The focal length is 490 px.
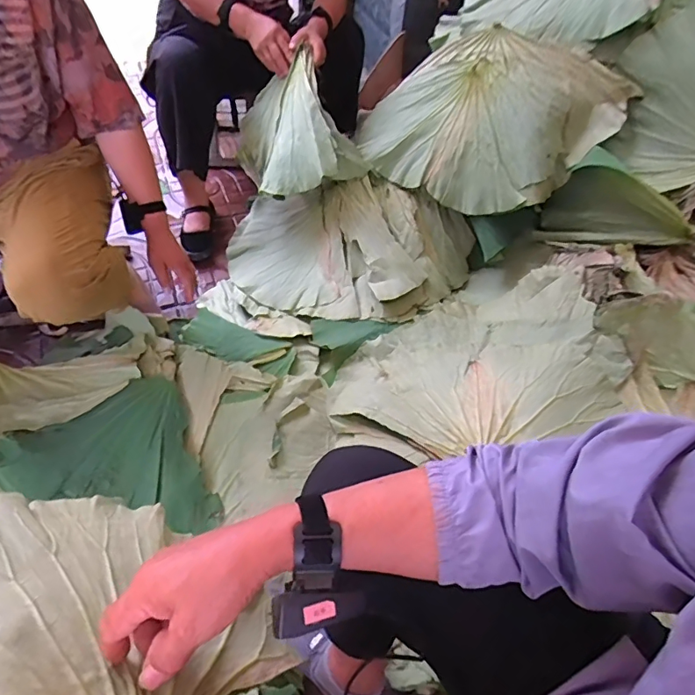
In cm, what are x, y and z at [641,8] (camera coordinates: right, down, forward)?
(57.6, -66.4, 96.4)

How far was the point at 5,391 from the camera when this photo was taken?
951 mm

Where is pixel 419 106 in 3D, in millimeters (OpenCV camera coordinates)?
(169, -563, 1151)

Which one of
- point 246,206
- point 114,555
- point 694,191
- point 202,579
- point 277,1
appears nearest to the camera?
point 202,579

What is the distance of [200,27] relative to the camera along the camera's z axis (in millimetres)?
1256

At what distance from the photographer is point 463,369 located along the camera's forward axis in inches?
39.66

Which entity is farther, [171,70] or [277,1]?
[277,1]

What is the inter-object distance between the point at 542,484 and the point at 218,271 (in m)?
1.121

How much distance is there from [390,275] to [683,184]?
2.090ft

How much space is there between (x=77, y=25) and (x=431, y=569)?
0.952 meters

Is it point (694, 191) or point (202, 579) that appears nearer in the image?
point (202, 579)

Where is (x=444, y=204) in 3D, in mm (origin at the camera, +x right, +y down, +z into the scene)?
(229, -339, 1162)

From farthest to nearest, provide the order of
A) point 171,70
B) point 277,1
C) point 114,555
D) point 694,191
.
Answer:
point 277,1 → point 171,70 → point 694,191 → point 114,555

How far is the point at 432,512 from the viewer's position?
0.377m

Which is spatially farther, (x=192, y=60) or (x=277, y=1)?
(x=277, y=1)

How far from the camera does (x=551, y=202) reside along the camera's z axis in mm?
1152

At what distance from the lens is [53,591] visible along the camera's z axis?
0.414 meters

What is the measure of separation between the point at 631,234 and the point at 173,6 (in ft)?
4.157

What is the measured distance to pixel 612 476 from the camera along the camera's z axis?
0.322 metres

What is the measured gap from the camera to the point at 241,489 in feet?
3.060

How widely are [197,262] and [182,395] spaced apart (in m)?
0.438

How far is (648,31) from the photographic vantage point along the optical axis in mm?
1024

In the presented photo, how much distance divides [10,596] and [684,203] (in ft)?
4.118
